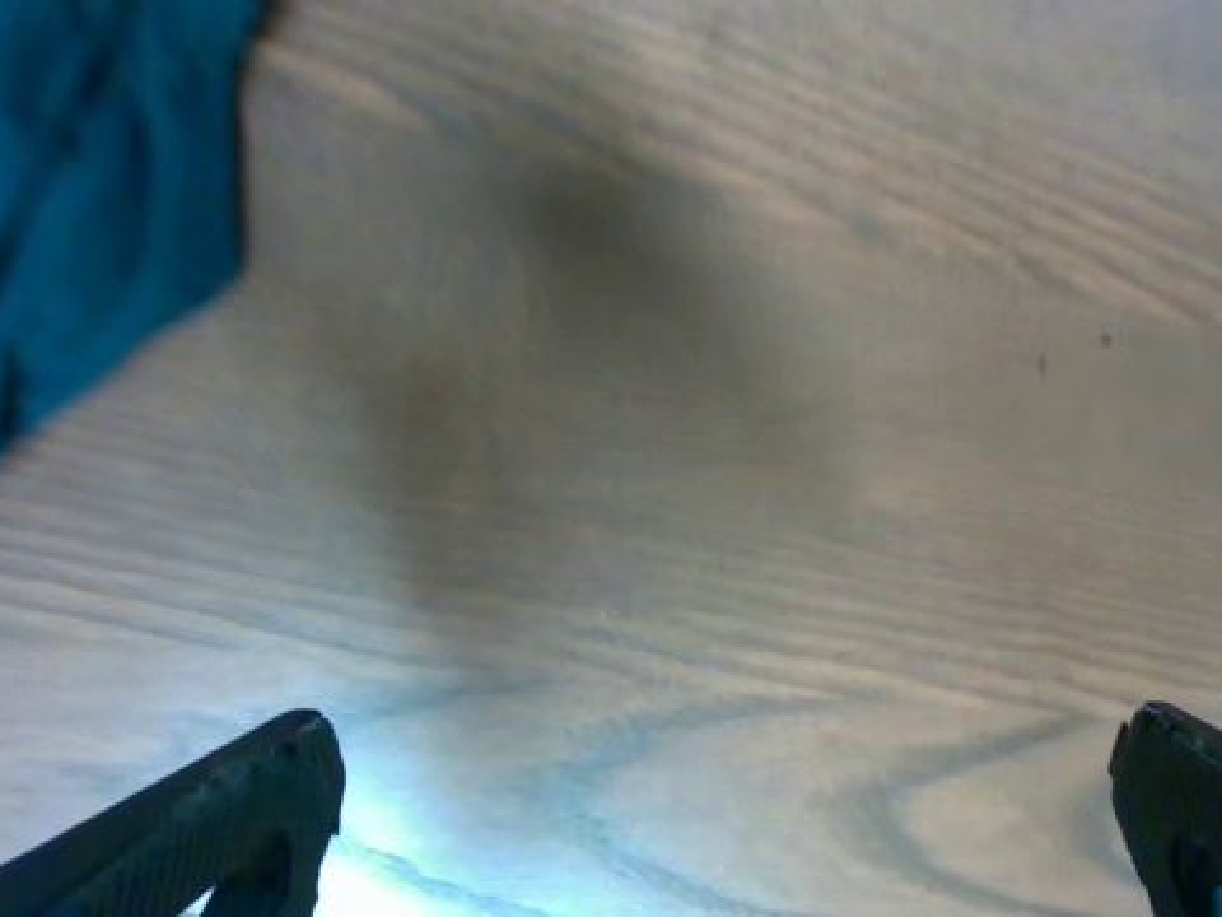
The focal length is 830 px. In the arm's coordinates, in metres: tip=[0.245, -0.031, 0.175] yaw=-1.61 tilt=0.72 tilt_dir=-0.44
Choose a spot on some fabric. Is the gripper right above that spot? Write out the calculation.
Fabric: pixel (75, 243)
Going straight down, the gripper lands at: (536, 666)
Gap right in the image ≈ -0.131 m
Gap up in the image ≈ 0.111 m
Image right, in the arm's axes = (cos(yaw), sin(yaw)) = (cos(-1.61), sin(-1.61)) = (-0.039, -0.999)
Image up, in the arm's axes = (-sin(yaw), cos(yaw)) = (0.999, -0.039)
Move = gap right × image right + gap up × image up = -0.131 × (-0.039, -0.999) + 0.111 × (0.999, -0.039) = (0.116, 0.127) m
Target = tip + move = (0.245, -0.031) + (0.116, 0.127) = (0.361, 0.096) m
Distance to move = √(0.116² + 0.127²) = 0.172 m
Lined up (within 0.02 m)? 0.172 ≥ 0.02, so no
